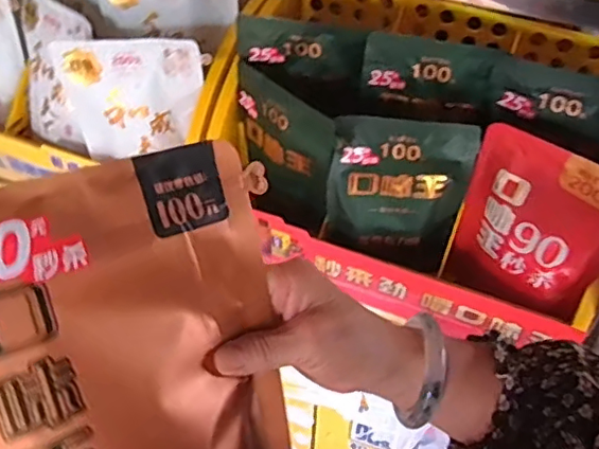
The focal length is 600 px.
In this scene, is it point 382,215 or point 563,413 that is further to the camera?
point 382,215

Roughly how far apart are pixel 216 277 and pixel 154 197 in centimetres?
5.5

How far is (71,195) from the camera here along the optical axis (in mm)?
275

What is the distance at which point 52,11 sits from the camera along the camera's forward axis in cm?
74.8

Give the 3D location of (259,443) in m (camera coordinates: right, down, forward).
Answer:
(-0.022, 0.120, 0.337)

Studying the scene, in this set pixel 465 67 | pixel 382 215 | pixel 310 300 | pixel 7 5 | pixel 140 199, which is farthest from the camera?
pixel 7 5

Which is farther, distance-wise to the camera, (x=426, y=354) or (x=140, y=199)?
(x=426, y=354)

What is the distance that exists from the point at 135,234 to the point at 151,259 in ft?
0.049

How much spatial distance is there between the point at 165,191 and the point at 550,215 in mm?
440

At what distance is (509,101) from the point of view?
2.068 ft

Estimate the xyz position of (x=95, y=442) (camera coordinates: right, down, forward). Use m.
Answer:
(-0.091, 0.097, 0.274)

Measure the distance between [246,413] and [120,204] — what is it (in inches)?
5.30

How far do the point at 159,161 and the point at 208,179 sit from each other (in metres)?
0.027

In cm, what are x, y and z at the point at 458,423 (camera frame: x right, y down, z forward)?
(9.7, 12.1, 37.4)

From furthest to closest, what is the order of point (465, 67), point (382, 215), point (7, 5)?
point (7, 5)
point (382, 215)
point (465, 67)

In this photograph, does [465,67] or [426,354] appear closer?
[426,354]

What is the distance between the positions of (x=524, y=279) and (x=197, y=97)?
16.91 inches

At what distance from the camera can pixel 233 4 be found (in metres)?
0.721

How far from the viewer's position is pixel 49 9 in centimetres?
75.1

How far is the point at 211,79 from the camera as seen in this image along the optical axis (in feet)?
2.293

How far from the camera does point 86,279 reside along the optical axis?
274 mm

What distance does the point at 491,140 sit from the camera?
61.0cm

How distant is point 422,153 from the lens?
63.8 centimetres
